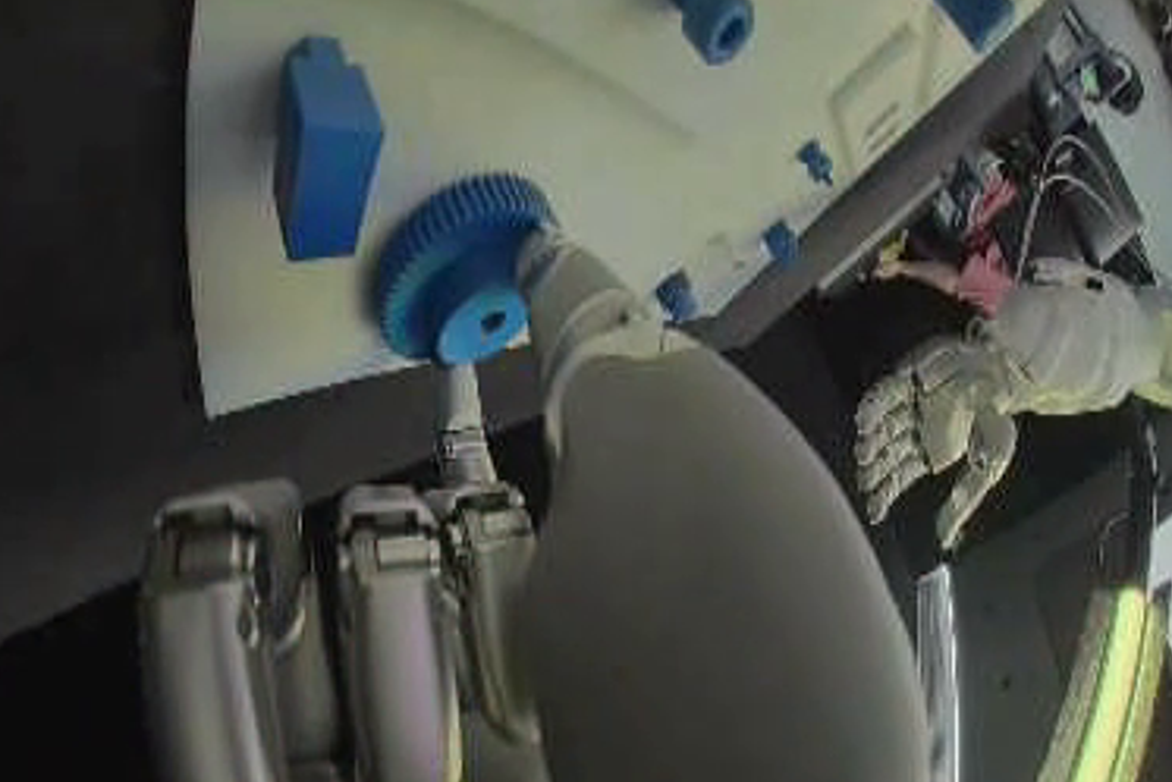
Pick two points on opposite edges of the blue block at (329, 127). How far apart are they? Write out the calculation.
True size: about 3.1 cm
Opposite edges: (323, 260), (334, 37)
Size in pixels = sqrt((334 - 323)^2 + (260 - 37)^2) = 223 px
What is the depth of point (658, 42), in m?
0.08
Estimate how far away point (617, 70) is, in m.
0.09
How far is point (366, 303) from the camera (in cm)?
11.8
